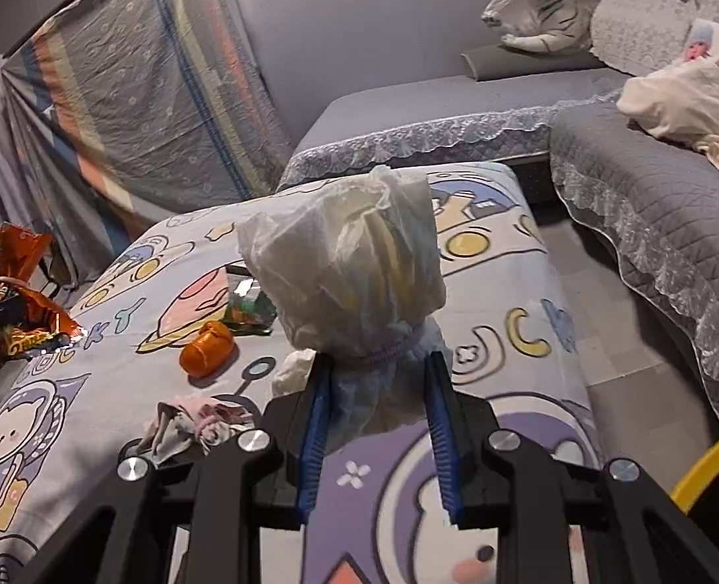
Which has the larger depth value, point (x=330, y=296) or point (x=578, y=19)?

point (x=578, y=19)

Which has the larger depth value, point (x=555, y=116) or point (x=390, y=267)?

point (x=555, y=116)

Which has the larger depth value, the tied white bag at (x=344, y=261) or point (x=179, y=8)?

point (x=179, y=8)

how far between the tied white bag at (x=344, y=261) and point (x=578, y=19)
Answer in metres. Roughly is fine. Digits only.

2.2

